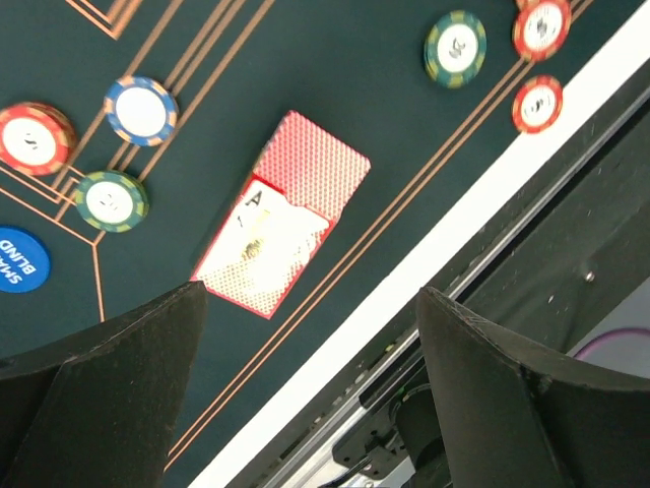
Input: If the image were rotated 180 degrees, which side would the red chip at pixel column 538, row 101 be on, right or left?
Output: left
Input: Would the NumPy slice img[:, :img.shape[1] // 2] include the red chip at pixel column 538, row 101?
Output: no
Input: Is less or more of the green chip at pixel column 457, row 41 found on the photo's left half than on its right half?
Output: less
